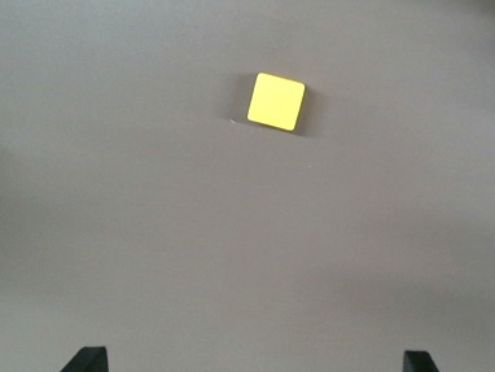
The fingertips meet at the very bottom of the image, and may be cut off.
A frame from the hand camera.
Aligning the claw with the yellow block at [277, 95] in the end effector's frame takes 2 mm to the left and 106 mm up.
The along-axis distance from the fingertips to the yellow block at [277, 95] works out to 366 mm.
